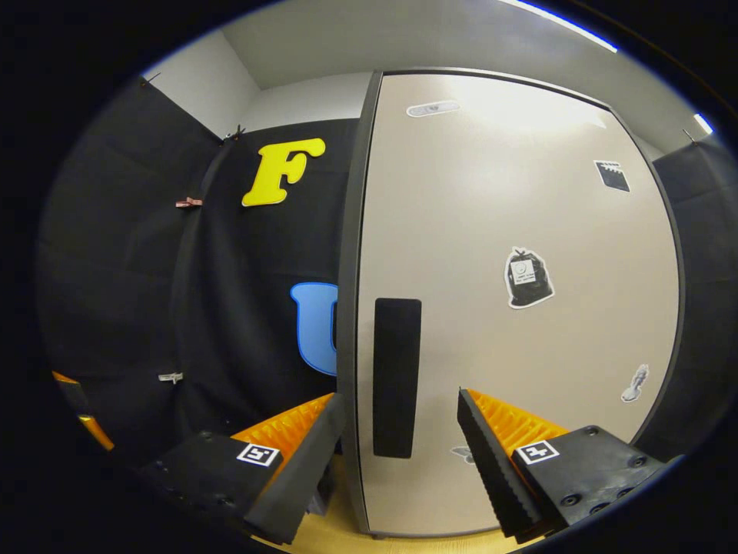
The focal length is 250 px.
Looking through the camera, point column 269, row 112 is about 0.94 meters away.
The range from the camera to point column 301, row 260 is 0.70 meters.
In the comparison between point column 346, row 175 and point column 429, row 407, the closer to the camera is point column 429, row 407.
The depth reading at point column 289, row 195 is 0.75 meters.
